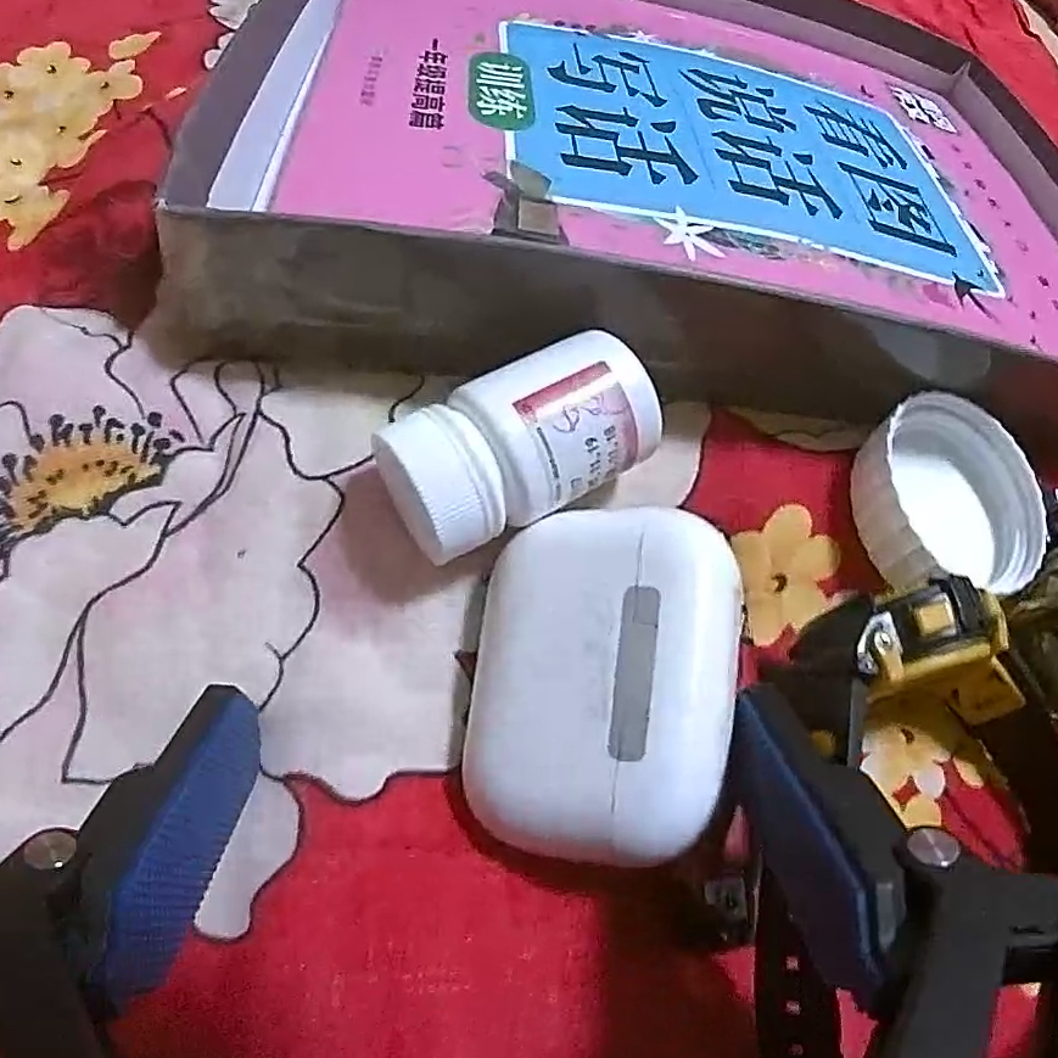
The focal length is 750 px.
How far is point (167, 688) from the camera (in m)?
0.111
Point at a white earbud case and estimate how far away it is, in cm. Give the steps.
Position in the image: (604, 682)
Edges: (475, 666), (736, 699)
Apparent size = sqrt((736 - 475)^2 + (699 - 666)^2) = 263 px
Physical size: about 4.2 cm
Depth = focal length * physical size / apparent size = 750 * 4.2 / 263 = 12.0 cm
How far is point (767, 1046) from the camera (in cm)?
9.0
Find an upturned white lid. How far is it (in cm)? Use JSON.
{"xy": [955, 493], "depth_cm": 15.0}
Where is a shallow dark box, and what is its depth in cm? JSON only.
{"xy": [309, 280], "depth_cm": 13.1}
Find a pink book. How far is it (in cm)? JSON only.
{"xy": [626, 134], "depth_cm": 20.3}
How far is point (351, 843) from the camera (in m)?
0.106
